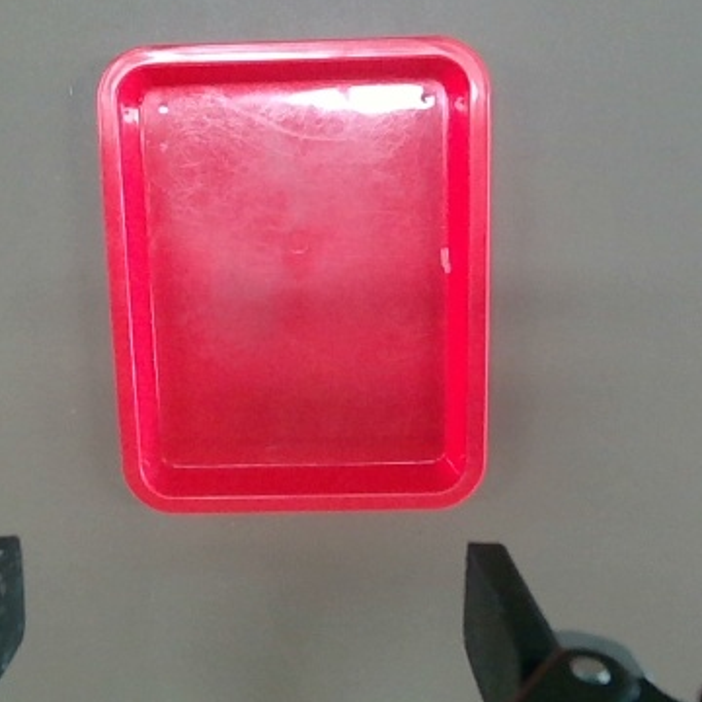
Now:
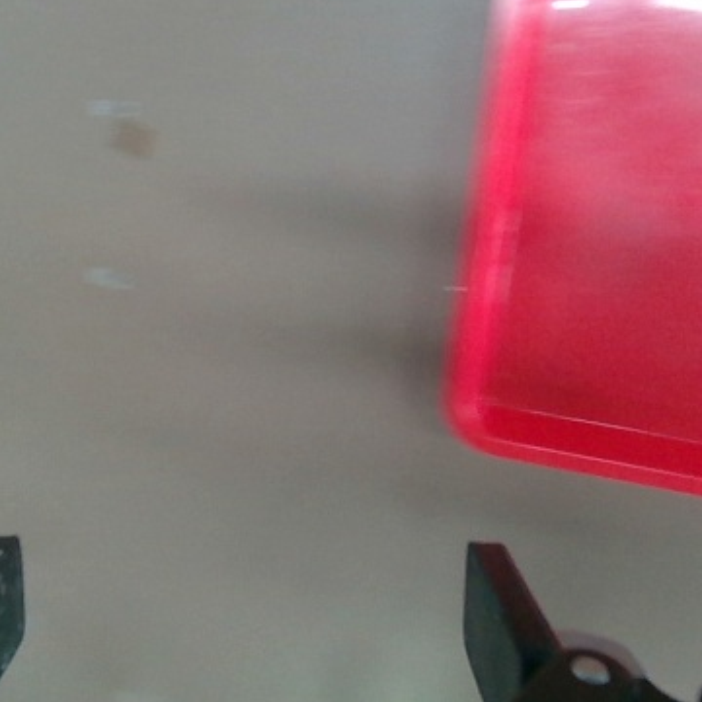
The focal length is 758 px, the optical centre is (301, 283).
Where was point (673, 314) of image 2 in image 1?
[304, 357]
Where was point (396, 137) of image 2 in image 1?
[40, 240]
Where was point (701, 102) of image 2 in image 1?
[282, 177]
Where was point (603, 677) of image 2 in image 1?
on the gripper
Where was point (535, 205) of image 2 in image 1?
[170, 282]
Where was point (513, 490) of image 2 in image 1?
[210, 544]
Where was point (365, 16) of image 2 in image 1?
out of view
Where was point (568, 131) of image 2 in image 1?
[184, 215]
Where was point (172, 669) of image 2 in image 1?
out of view
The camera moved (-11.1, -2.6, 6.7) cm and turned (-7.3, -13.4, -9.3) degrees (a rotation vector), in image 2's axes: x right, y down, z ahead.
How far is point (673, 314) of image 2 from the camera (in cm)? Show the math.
Same point in image 1: (304, 357)
Lens distortion: small
Corrected for the turn = (304, 357) rotated by (7.3, 13.4, 9.3) degrees = (479, 275)
Disparity in x = 479 - 673 = -194 px
Pixels from centre = 479 - 301 = 178 px
Depth = (focal length × move right - pixels from centre × move ahead) / disparity = (758 × (-11.1) - 178 × 6.7) / (-194) = (-8413.8 - 1192.6) / (-194) = -9606.4 / (-194) = 49.5 cm
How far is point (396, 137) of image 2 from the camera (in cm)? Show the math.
Same point in image 1: (40, 240)
Lens distortion: small
Corrected for the turn = (40, 240) rotated by (7.3, 13.4, 9.3) degrees = (241, 120)
Disparity in x = 241 - 396 = -155 px
Pixels from centre = 241 - 301 = -60 px
Depth = (focal length × move right - pixels from centre × move ahead) / disparity = (758 × (-11.1) - (-60) × 6.7) / (-155) = (-8413.8 - (-402)) / (-155) = -8011.8 / (-155) = 51.7 cm
